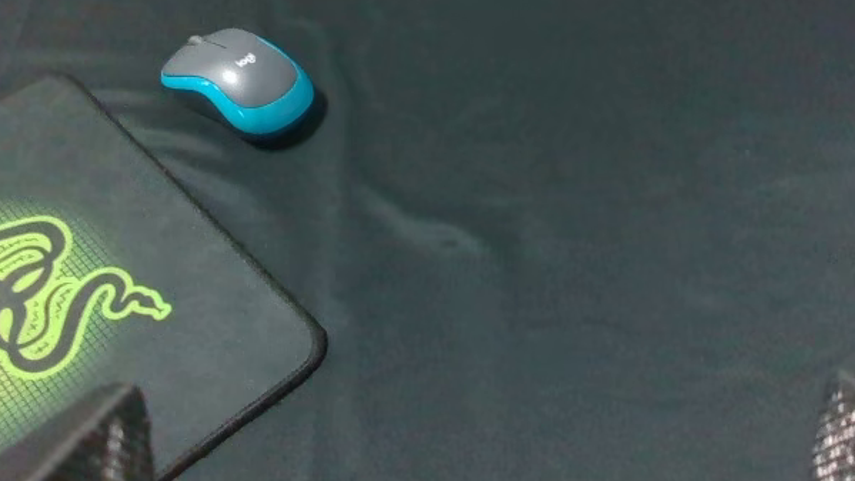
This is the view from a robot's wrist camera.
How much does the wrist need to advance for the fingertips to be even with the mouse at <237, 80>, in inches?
14.2 inches.
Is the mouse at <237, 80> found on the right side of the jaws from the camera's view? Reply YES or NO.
NO.
